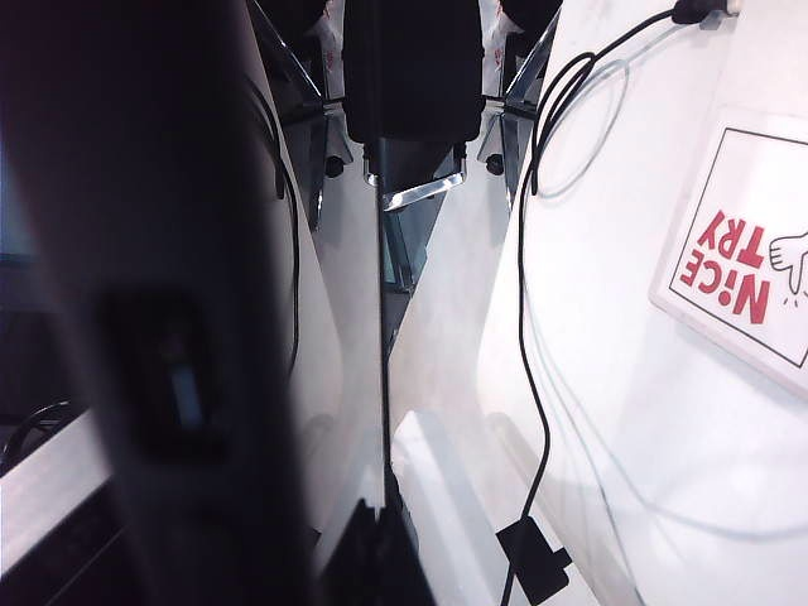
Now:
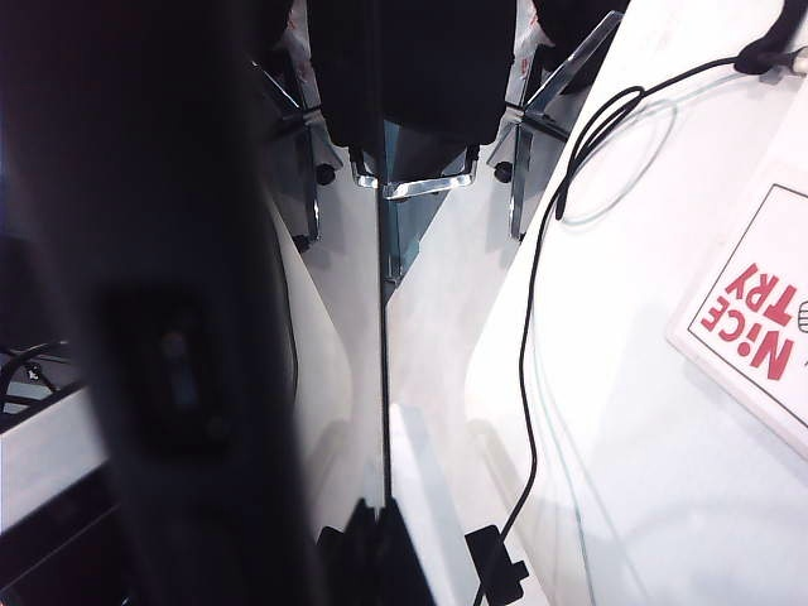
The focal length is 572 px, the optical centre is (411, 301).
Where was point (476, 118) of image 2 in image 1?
[454, 116]
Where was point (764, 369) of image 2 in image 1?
[746, 314]
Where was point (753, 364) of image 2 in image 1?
[735, 311]
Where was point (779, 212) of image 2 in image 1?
[735, 154]
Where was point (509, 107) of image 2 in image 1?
[489, 100]
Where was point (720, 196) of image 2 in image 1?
[681, 149]
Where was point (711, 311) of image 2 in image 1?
[688, 265]
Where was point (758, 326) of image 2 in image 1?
[733, 272]
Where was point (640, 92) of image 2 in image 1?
[591, 58]
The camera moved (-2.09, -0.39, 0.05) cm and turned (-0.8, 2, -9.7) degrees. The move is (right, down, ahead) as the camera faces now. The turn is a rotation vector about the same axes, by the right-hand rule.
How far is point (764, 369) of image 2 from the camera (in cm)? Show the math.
Match in image 1: (746, 314)
Lens distortion: small
With the camera's turn undone = (746, 314) rotated by (0.8, -2, 9.7) degrees = (713, 359)
Parallax in x = 713 - 764 = -51 px
Pixels from centre = 713 - 411 = 302 px
Depth = (focal length × move right - pixels from centre × move ahead) / parallax = (572 × (-2.09) - 302 × 0.05) / (-51) = (-1195.48 - 15.1) / (-51) = -1210.58 / (-51) = 23.7 cm
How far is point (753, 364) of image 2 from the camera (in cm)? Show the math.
Match in image 1: (735, 311)
Lens distortion: small
With the camera's turn undone = (735, 311) rotated by (0.8, -2, 9.7) degrees = (703, 355)
Parallax in x = 703 - 753 = -50 px
Pixels from centre = 703 - 411 = 292 px
Depth = (focal length × move right - pixels from centre × move ahead) / parallax = (572 × (-2.09) - 292 × 0.05) / (-50) = (-1195.48 - 14.6) / (-50) = -1210.08 / (-50) = 24.2 cm
